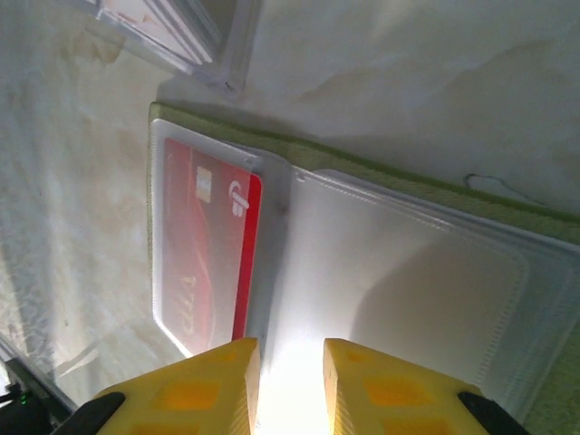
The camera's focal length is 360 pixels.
Is a leftward sweep from the image centre the one that risks meeting the green cover near (x=555, y=414)?
Answer: no
To centre the green cover near (x=555, y=414) in a zoomed-in view, which direction should the image itself be dragged, right or left?
Answer: left
